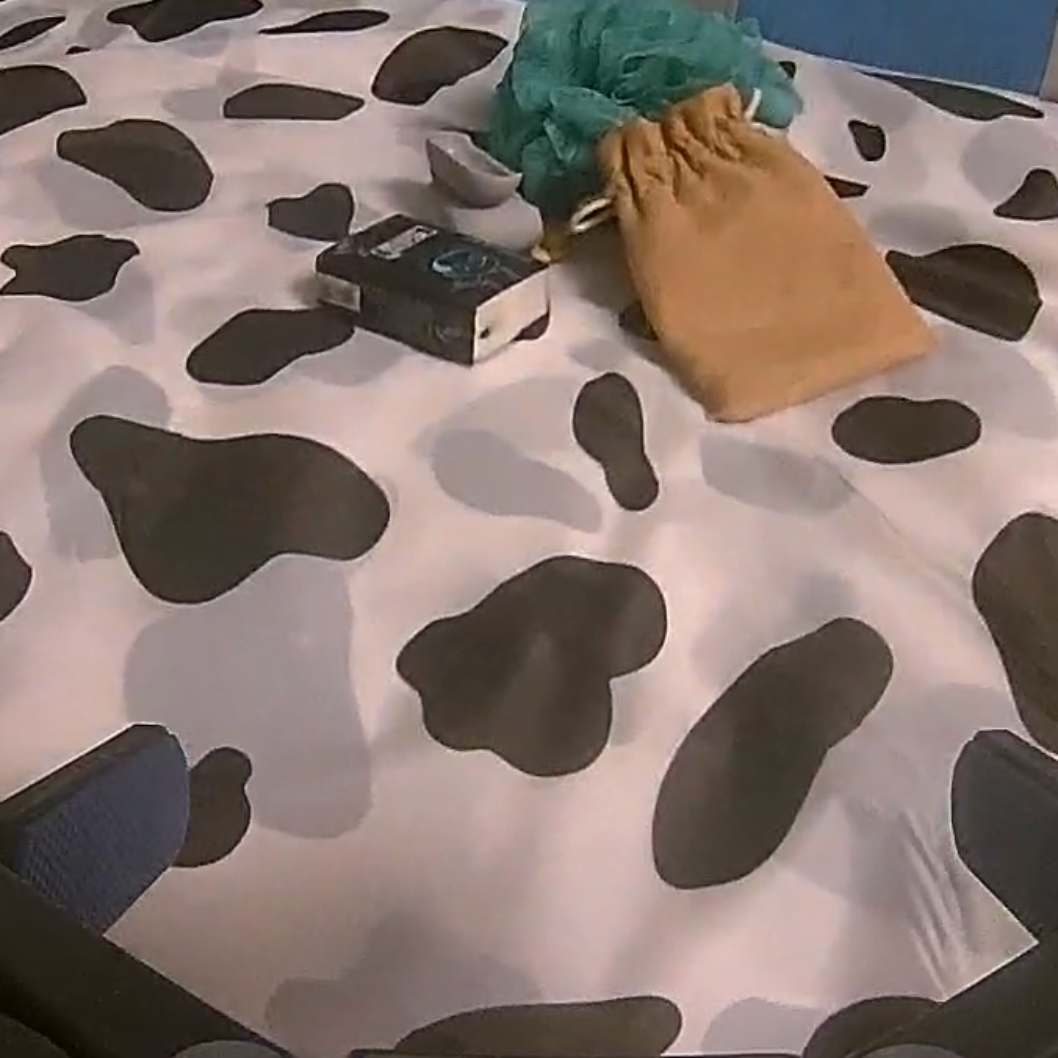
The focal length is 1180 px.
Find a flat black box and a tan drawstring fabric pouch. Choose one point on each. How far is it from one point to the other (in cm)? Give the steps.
Flat black box: at (437, 302), depth ~ 39.8 cm
Tan drawstring fabric pouch: at (758, 271), depth ~ 41.7 cm
Gap in the image plane ~ 11.4 cm
Depth gap = 41.7 - 39.8 = 1.9 cm
Total distance = sqrt(gap in the image plane**2 + depth gap**2) = sqrt(11.4**2 + 1.9**2) = 11.6 cm
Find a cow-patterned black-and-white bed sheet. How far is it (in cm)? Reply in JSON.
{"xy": [750, 561], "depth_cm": 33.8}
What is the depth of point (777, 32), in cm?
62.6
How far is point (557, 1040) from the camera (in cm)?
24.2
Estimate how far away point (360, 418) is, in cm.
38.3
